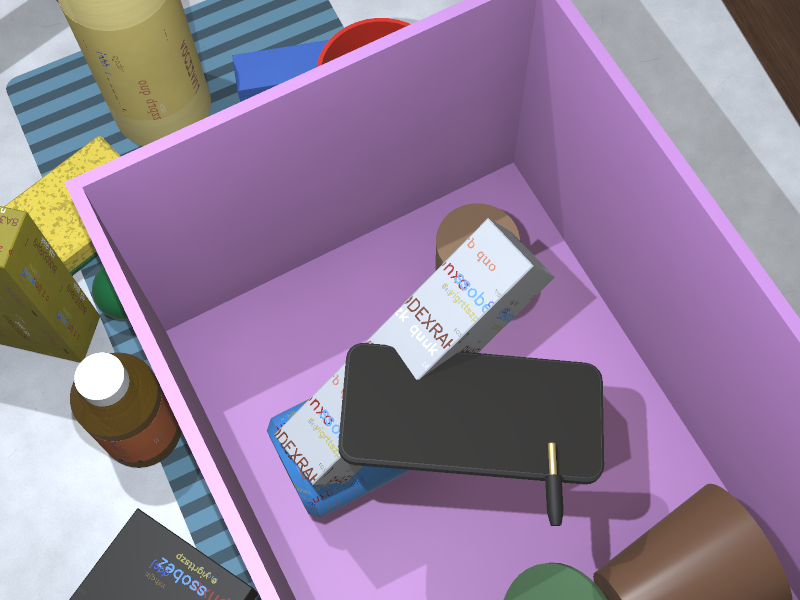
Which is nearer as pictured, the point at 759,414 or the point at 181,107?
the point at 759,414

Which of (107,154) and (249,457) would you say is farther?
(107,154)

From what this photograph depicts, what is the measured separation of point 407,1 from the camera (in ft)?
3.057

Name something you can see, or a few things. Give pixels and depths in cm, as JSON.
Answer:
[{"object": "box", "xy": [426, 336], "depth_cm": 64.6}, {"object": "phone", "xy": [473, 415], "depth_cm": 63.8}]

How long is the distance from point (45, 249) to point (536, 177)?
1.132ft

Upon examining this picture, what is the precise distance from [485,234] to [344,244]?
0.734 ft

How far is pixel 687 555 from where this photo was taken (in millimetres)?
675

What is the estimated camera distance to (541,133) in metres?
0.784

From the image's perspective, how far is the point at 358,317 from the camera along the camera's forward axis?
32.43 inches

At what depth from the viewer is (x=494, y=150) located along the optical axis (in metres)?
0.835

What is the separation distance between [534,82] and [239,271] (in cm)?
23.8

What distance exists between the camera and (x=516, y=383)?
2.129 feet

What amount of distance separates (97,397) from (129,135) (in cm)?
26.4

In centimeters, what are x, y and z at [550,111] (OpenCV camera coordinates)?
(9.8, -12.2, 75.0)

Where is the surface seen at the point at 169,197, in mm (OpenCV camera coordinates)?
(-134, -60, 674)

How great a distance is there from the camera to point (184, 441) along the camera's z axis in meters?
0.795

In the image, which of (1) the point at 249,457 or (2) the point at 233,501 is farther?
(1) the point at 249,457

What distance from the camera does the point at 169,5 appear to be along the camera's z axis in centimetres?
76.1
